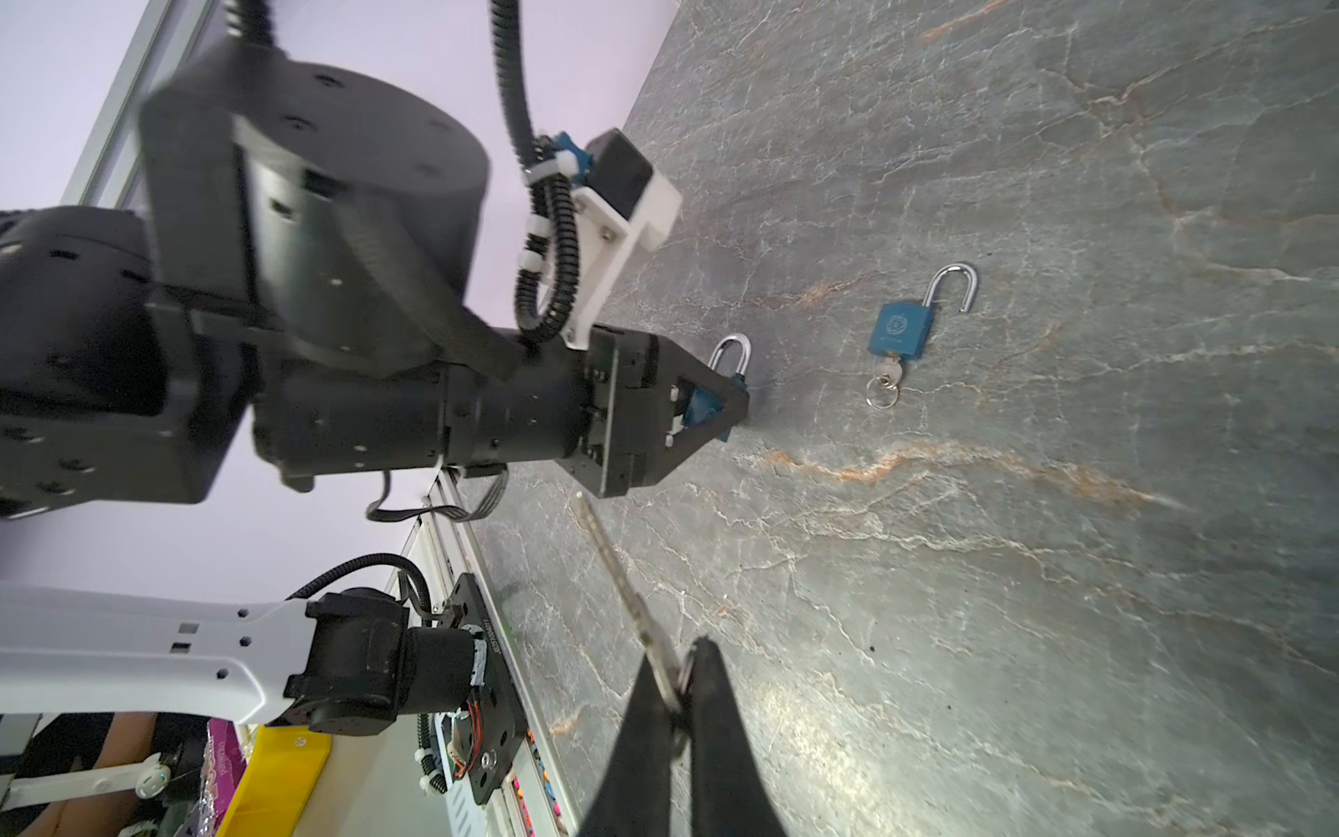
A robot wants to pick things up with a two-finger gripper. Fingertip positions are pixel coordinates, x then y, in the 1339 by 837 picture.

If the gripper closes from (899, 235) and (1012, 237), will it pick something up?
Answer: No

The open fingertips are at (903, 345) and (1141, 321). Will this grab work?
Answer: No

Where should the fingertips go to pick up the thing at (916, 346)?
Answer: [[861, 316], [964, 338]]

